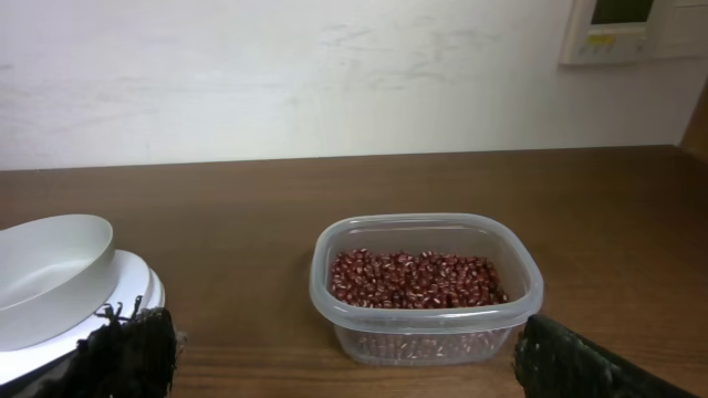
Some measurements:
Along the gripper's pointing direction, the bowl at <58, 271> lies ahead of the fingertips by 18.8 cm.
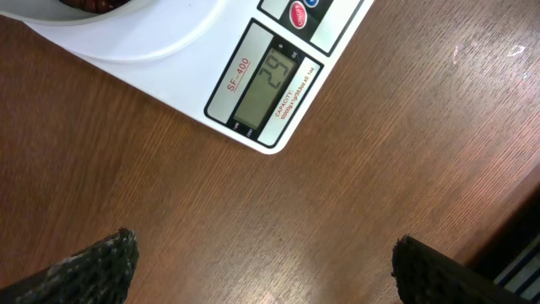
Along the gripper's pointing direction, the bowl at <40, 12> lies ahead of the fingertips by 5.7 cm.
